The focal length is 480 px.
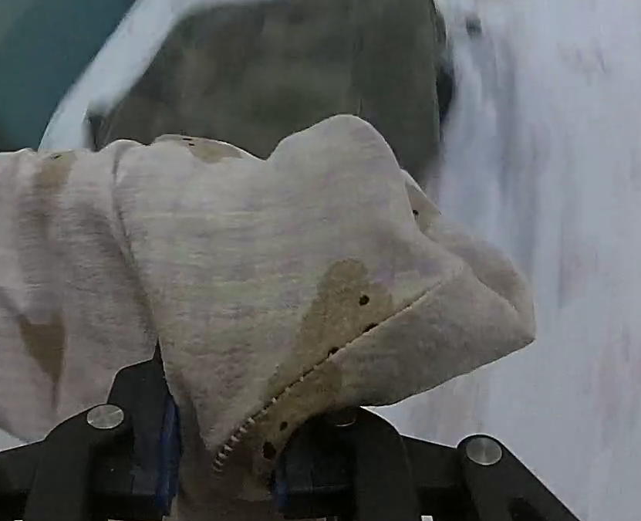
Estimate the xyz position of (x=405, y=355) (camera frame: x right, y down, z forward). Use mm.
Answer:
(16, 17, 85)

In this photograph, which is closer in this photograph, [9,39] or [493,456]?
[493,456]

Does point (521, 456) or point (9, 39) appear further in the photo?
point (9, 39)

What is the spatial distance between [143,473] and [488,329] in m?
0.066

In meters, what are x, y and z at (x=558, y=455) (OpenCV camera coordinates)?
(0.147, 0.118, 0.244)

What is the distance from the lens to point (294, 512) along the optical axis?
2.73 inches

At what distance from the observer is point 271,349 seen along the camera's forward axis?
3.34 inches

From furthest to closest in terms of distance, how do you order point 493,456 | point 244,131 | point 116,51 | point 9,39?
point 116,51, point 9,39, point 244,131, point 493,456

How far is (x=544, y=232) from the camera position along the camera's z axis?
0.311 meters

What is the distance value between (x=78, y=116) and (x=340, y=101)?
14.56 inches

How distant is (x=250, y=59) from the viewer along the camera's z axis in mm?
354

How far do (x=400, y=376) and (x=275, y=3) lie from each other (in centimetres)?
37.7

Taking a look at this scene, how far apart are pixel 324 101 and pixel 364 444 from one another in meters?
0.284

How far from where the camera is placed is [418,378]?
0.087m

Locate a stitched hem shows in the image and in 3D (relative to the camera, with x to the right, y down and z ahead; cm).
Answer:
[304, 377], at (-0.2, 2.0, 8.1)

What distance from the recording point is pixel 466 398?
0.921ft

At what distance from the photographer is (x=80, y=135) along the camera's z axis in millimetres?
493

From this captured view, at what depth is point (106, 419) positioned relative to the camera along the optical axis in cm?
7.3
